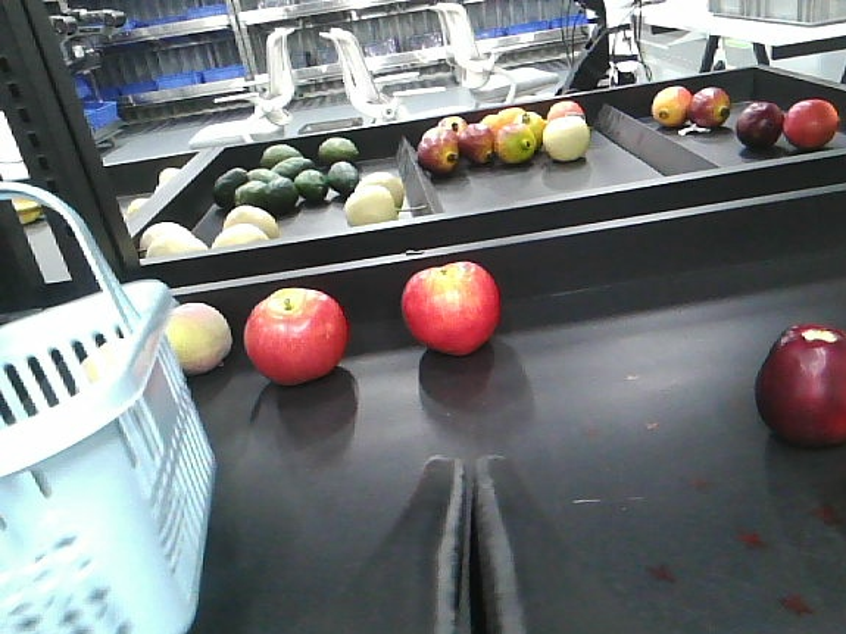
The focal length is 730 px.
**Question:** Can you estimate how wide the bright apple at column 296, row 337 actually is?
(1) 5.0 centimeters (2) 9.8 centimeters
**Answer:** 2

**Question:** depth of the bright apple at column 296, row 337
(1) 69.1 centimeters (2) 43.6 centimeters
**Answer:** 1

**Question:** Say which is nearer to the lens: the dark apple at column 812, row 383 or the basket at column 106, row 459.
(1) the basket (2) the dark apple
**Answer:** 1

